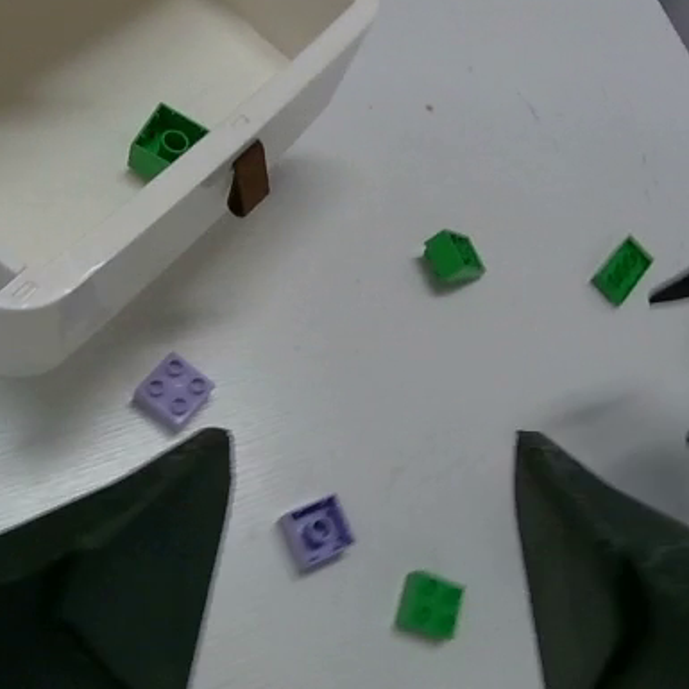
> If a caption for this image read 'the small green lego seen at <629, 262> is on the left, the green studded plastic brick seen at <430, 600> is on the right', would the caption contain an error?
yes
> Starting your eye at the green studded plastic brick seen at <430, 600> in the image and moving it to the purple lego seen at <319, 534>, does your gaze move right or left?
left
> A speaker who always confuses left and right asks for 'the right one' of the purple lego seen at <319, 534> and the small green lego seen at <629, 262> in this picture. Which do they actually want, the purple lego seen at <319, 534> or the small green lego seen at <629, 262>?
the purple lego
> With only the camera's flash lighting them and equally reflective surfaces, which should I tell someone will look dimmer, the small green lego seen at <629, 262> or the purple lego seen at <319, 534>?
the small green lego
